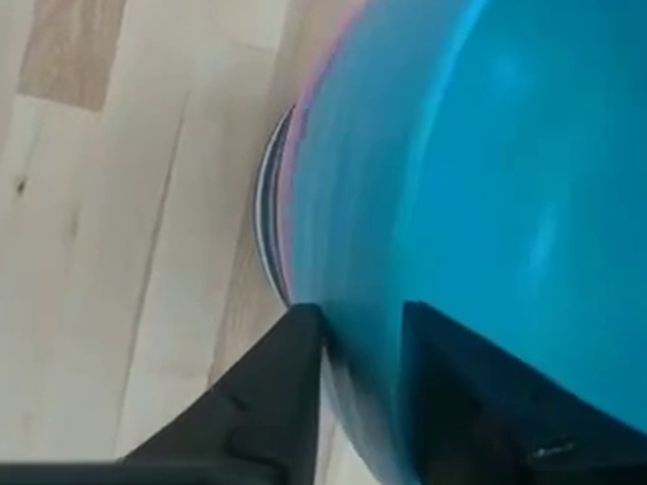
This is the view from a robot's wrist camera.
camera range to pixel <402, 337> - 10.1 cm.
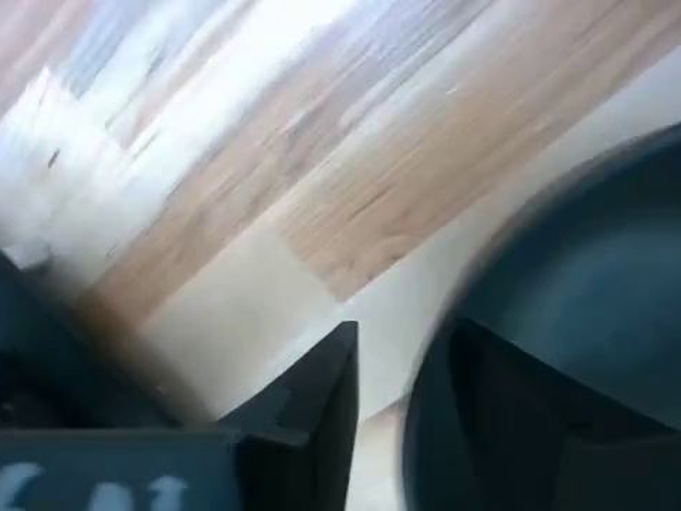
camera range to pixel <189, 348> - 19.1 cm.
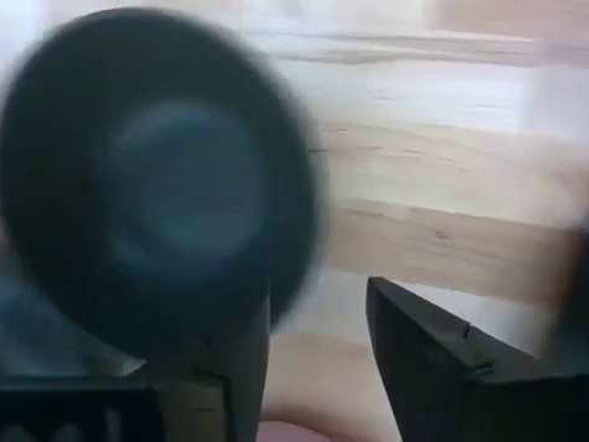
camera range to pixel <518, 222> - 21.4 cm.
